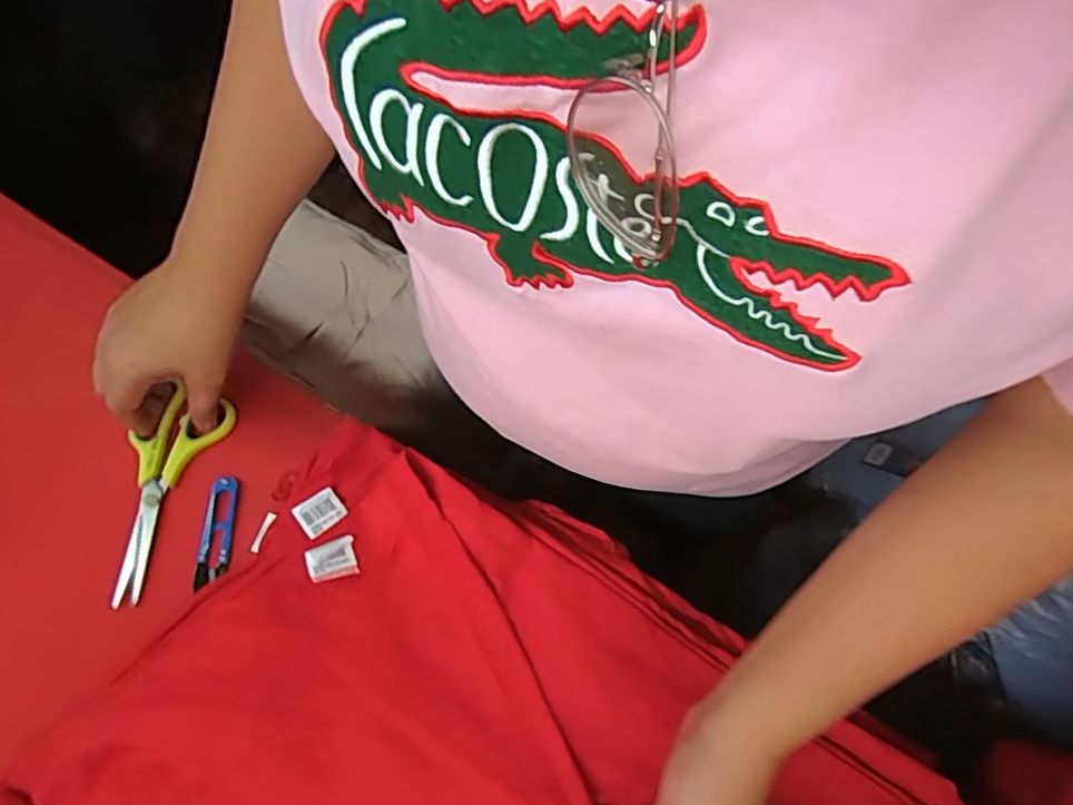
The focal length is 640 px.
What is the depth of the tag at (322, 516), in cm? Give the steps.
Opposite edges: (300, 527), (341, 500)
Real size parallel to the image plane ≈ 3.8 cm
Size in the image = sqrt((341 - 300)^2 + (527 - 500)^2) = 49 px
Distance from the camera = focal length * real size / size in the image = 640 * 3.8 / 49 = 49.6 cm
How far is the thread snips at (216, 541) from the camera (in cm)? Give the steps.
Opposite edges: (224, 476), (209, 584)
Real size parallel to the image plane ≈ 8.7 cm
Size in the image = sqrt((224 - 209)^2 + (584 - 476)^2) = 109 px
Distance from the camera = focal length * real size / size in the image = 640 * 8.7 / 109 = 51.1 cm
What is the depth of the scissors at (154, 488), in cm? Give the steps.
Opposite edges: (224, 400), (111, 608)
Real size parallel to the image plane ≈ 19.2 cm
Size in the image = sqrt((224 - 111)^2 + (608 - 400)^2) = 237 px
Distance from the camera = focal length * real size / size in the image = 640 * 19.2 / 237 = 51.8 cm
